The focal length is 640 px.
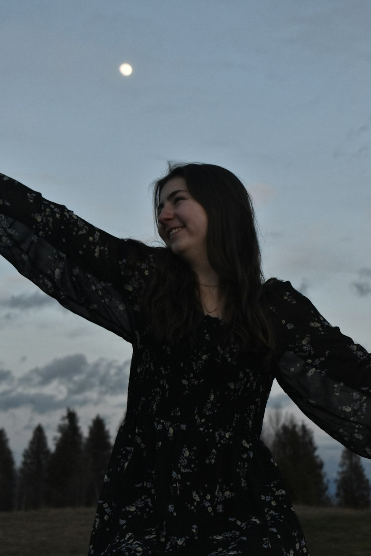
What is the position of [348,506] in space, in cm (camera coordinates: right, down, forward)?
(378, 531, 1497)

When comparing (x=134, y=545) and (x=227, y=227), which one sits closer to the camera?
(x=134, y=545)

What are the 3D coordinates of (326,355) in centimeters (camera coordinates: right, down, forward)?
(66, 36, 302)

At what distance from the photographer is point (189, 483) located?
2.73 metres

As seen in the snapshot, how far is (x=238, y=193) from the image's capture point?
3145 mm

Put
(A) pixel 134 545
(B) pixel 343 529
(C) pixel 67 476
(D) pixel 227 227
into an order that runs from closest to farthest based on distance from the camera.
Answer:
(A) pixel 134 545
(D) pixel 227 227
(B) pixel 343 529
(C) pixel 67 476

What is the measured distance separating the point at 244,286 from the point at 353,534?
7.90m

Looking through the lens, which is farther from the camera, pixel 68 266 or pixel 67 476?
pixel 67 476

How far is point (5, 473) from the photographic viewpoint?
4176 centimetres

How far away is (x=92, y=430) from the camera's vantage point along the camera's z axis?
128 feet

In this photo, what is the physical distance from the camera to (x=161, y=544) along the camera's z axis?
2.58 meters

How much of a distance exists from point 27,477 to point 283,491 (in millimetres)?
45996

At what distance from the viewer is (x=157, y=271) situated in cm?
305

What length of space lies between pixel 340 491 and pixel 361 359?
3836 cm

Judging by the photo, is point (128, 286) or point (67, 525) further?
point (67, 525)

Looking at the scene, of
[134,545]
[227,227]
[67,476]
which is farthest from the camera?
[67,476]

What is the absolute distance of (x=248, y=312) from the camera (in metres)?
2.96

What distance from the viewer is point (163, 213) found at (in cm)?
306

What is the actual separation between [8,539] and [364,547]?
5.39 m

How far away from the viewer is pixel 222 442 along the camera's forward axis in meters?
2.84

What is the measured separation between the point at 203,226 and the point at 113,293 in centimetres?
54

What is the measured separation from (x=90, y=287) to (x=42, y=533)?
8.96 m

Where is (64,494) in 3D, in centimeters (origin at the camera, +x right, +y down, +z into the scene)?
(-713, 1281, 3830)
